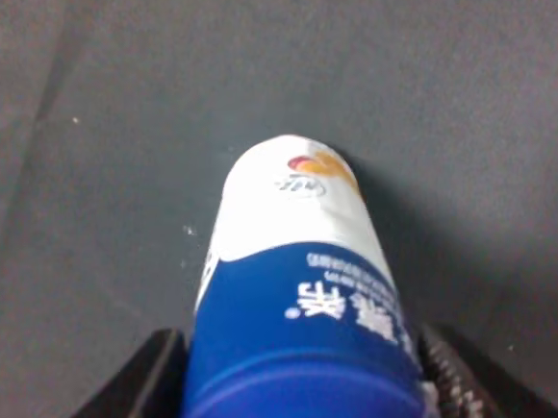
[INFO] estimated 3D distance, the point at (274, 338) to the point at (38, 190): 17.0 cm.
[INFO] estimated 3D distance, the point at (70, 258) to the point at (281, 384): 17.8 cm.
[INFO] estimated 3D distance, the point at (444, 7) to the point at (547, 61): 4.3 cm.
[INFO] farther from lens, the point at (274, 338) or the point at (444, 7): The point at (444, 7).
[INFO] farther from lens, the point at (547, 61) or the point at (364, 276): The point at (547, 61).
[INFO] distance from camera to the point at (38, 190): 22.9 cm.
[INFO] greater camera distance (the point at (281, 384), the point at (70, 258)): The point at (70, 258).
